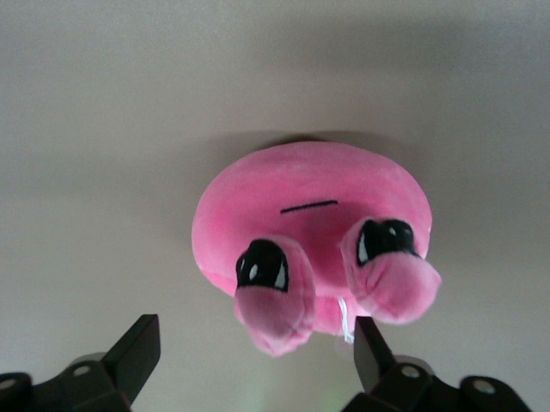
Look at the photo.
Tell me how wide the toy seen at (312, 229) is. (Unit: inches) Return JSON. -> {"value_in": 6.9}
